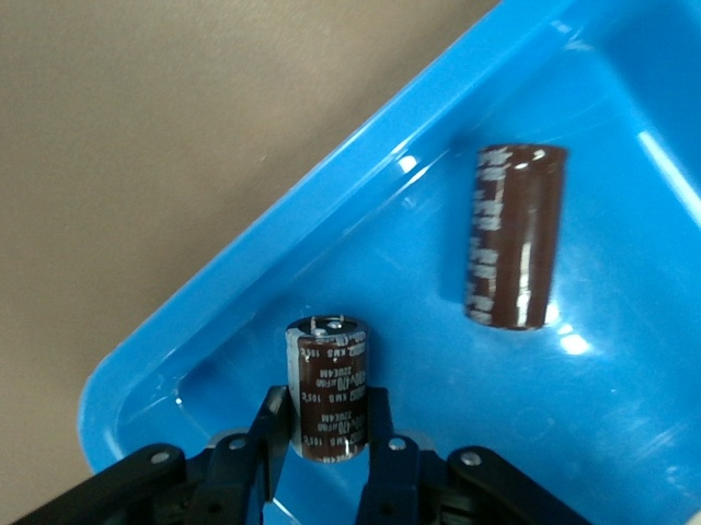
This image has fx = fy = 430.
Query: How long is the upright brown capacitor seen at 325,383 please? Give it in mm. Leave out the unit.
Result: 51
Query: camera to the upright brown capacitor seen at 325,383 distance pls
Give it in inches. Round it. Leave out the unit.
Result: 6
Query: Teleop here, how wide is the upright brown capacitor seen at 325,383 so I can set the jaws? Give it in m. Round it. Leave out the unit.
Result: 0.03
